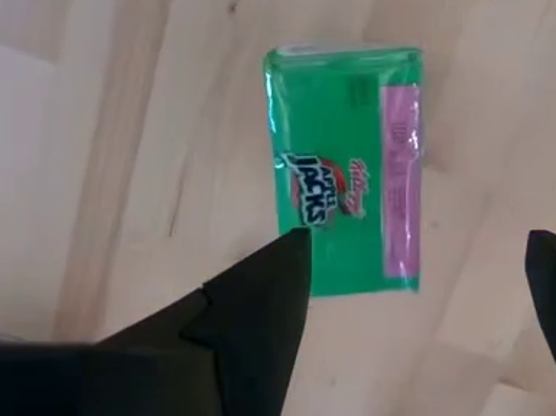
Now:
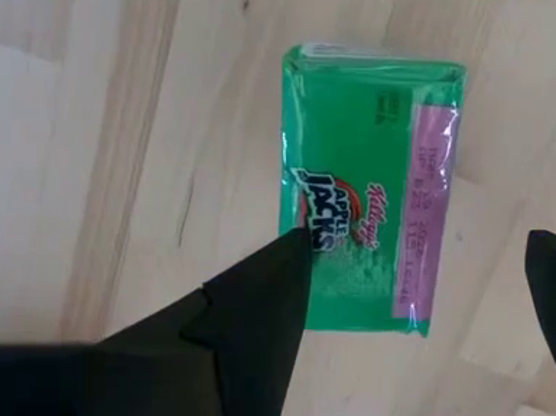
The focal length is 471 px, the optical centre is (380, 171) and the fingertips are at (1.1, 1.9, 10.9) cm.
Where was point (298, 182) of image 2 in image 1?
[288, 166]
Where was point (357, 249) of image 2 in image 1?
[346, 219]
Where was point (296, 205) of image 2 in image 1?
[290, 187]
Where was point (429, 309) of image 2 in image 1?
[417, 267]
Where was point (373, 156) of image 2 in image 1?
[350, 135]
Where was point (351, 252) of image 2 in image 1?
[342, 222]
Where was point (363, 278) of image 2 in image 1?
[353, 245]
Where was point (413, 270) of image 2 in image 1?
[398, 231]
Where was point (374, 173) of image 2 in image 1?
[354, 150]
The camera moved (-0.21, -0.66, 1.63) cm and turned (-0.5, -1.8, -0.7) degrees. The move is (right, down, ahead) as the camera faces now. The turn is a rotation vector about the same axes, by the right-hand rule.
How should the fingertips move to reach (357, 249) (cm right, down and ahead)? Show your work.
Same point in image 1: (346, 219)
Lens distortion: small
Corrected for the turn = (346, 219) rotated by (0.5, 1.8, 0.7) degrees = (360, 214)
Shift in y = 214 − 249 = -35 px
Pixels from centre = 214 − 171 = 43 px
Depth = (focal length × move down − pixels from centre × move ahead) / shift = (471 × (-0.66) − 43 × 1.63) / (-35) = (-310.86 − 70.09) / (-35) = -380.95 / (-35) = 10.9 cm
Right of the camera = (x − centre x) × depth / focal length = (357 − 380) × 10.9 / 471 = -0.5 cm
Down from the camera = (y − centre y) × depth / focal length = (249 − 171) × 10.9 / 471 = 1.8 cm
From the fingertips = (right, down, depth) − fingertips = (-0.5, 1.8, 10.9) − (1.1, 1.9, 10.9) = (-1.6, -0.1, 0.0) cm
If I closed now, would that point be between the fingertips? yes
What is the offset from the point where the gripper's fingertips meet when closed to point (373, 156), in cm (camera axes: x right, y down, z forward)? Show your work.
Same point in image 1: (350, 135)
Lens distortion: small
Corrected for the turn = (350, 135) rotated by (0.5, 1.8, 0.7) degrees = (365, 131)
Shift in y = 131 − 156 = -25 px
Pixels from centre = 131 − 171 = -40 px
Depth = (focal length × move down − pixels from centre × move ahead) / shift = (471 × (-0.66) − (-40) × 1.63) / (-25) = (-310.86 − (-65.2)) / (-25) = -245.66 / (-25) = 9.8 cm
Right of the camera = (x − centre x) × depth / focal length = (373 − 380) × 9.8 / 471 = -0.1 cm
Down from the camera = (y − centre y) × depth / focal length = (156 − 171) × 9.8 / 471 = -0.3 cm
From the fingertips = (right, down, depth) − fingertips = (-0.1, -0.3, 9.8) − (1.1, 1.9, 10.9) = (-1.2, -2.2, -1.1) cm
If I closed now, would that point be between the fingertips? no
